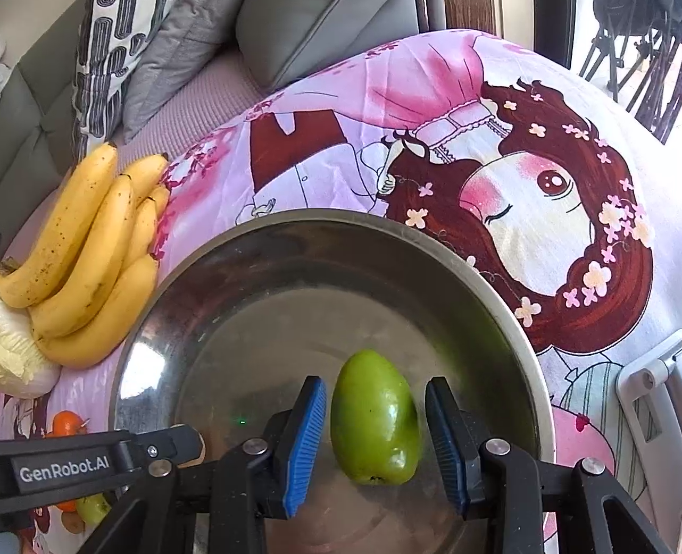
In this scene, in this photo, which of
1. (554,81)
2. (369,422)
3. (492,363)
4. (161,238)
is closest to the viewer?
(369,422)

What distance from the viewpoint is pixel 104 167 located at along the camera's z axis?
190 mm

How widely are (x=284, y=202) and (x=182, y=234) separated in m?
0.101

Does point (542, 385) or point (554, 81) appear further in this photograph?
point (554, 81)

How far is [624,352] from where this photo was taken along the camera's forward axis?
0.110 metres

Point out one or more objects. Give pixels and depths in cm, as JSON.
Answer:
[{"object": "oblong green fruit", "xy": [374, 424], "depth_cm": 9.1}]

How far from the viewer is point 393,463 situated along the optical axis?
0.295ft

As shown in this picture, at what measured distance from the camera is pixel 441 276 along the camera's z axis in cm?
13.4

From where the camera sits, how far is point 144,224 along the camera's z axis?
0.250 metres

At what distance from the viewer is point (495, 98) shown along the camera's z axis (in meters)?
0.200

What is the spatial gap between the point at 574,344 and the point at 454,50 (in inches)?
11.28

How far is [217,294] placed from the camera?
0.622ft

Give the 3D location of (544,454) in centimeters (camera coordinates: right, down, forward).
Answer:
(7.1, 6.2, 8.6)

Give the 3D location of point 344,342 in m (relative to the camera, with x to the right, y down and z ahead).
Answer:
(0.002, 0.033, 0.163)

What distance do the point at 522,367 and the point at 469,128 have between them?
0.543 feet

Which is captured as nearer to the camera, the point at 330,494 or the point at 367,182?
the point at 330,494

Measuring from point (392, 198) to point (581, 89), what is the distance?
7.90 inches

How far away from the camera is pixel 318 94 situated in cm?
28.0
